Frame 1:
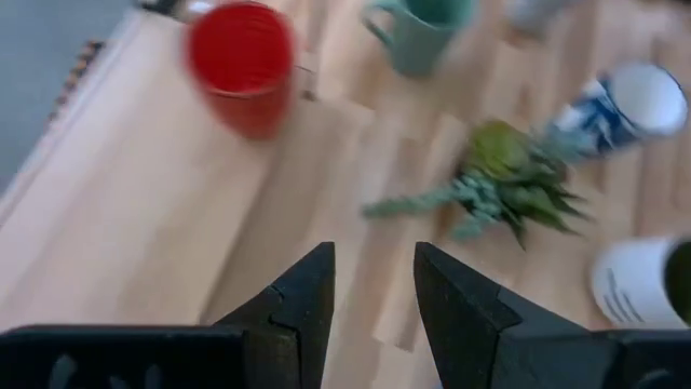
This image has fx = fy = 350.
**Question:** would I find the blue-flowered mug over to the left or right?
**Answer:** right

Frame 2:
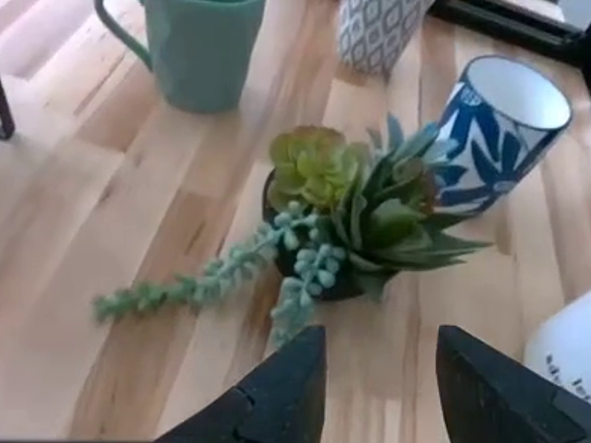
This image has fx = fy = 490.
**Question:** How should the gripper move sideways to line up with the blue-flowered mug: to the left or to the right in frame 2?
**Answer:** right

